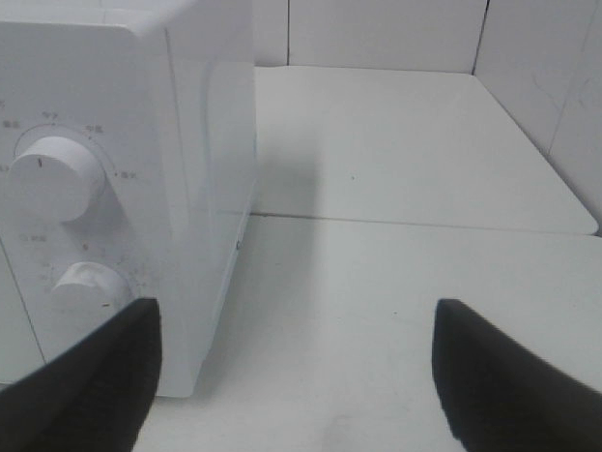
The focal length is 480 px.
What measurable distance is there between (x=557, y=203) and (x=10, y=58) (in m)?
0.59

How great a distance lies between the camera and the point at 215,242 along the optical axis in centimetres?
36.1

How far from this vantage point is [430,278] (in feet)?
1.55

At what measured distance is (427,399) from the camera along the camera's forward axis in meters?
0.36

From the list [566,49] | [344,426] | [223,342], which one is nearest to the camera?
[344,426]

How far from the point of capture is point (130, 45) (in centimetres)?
20.1

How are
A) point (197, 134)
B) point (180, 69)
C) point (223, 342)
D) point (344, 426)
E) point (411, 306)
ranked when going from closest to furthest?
point (180, 69), point (197, 134), point (344, 426), point (223, 342), point (411, 306)

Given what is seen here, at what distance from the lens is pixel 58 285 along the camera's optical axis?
0.25m

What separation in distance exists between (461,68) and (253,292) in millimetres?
813

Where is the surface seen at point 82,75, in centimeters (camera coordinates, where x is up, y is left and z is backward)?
(6.5, 9.5, -20.8)

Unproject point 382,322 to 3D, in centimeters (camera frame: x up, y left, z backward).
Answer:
(-8.3, -6.9, -41.8)

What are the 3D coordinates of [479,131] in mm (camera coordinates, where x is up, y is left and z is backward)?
(155, -292, -787)

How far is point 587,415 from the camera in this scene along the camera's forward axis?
0.07 metres

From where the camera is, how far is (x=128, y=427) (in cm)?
9.7

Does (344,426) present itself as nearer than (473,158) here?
Yes

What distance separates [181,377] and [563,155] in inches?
22.53

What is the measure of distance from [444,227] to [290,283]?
20.1 centimetres

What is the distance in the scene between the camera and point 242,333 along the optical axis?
398 millimetres

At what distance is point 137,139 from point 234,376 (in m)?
0.21

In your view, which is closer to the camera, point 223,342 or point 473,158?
point 223,342

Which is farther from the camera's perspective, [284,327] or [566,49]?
[566,49]

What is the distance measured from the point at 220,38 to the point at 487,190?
42.2cm

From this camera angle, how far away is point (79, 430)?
0.07m
